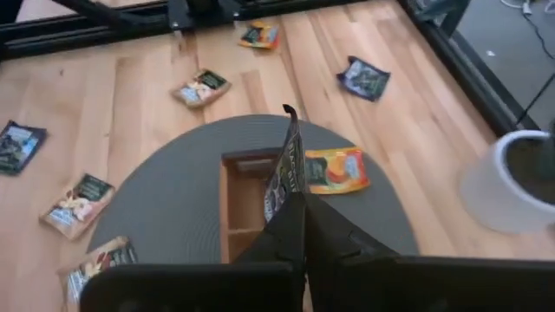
<question>Compared to 20 cm, is the dark tea sachet @ [362, 79] wider? (Y/N)</question>
<answer>N</answer>
<question>From the camera's point of view, is the dark tea sachet @ [362, 79] or the white plant pot @ [504, 207] farther away?</question>
<answer>dark tea sachet</answer>
